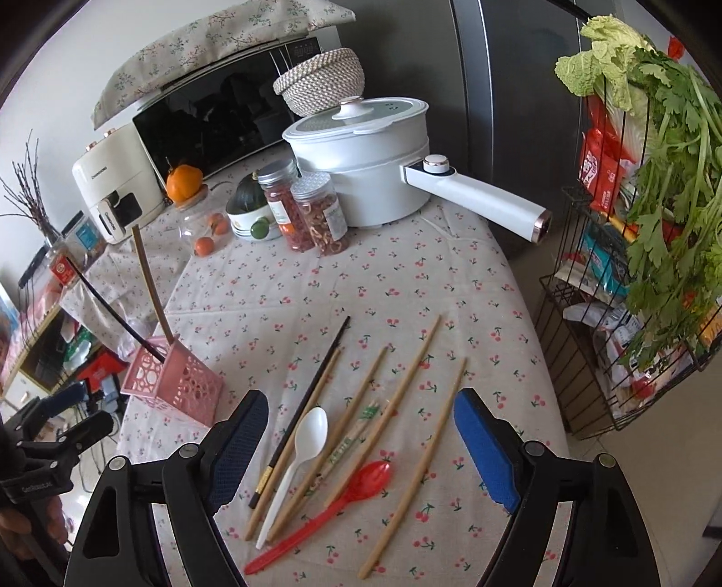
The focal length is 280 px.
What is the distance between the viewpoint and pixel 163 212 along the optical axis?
1.932 ft

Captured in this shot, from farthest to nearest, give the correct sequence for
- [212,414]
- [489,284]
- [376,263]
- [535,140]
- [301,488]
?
[535,140] > [376,263] > [489,284] > [212,414] > [301,488]

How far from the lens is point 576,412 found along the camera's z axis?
36.1 centimetres

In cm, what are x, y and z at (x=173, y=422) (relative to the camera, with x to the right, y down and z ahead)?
(-25.4, 16.6, 28.6)

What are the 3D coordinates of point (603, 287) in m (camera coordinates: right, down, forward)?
(0.316, -0.017, 0.265)

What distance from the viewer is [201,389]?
27.4 centimetres

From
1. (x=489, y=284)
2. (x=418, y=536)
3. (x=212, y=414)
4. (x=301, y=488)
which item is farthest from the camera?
(x=489, y=284)

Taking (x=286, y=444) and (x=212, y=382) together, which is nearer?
(x=286, y=444)

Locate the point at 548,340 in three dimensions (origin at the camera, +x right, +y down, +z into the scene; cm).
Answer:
(36.3, 8.2, 44.8)

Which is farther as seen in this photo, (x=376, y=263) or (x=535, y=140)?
(x=535, y=140)

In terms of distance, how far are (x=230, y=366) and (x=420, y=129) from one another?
42.3cm

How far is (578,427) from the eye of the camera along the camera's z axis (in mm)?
354

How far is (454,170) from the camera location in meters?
0.333

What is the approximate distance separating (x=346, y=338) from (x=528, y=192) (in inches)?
23.33

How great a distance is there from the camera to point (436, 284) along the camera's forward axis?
35.0cm

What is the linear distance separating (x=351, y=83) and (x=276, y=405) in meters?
0.515

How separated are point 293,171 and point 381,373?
299 millimetres

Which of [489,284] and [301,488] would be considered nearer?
[301,488]

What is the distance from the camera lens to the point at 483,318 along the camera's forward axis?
11.81 inches

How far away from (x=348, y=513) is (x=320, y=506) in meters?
0.027

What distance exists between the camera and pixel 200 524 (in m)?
0.040

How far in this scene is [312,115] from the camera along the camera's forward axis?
43.6 centimetres

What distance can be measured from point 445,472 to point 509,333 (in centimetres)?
16.4
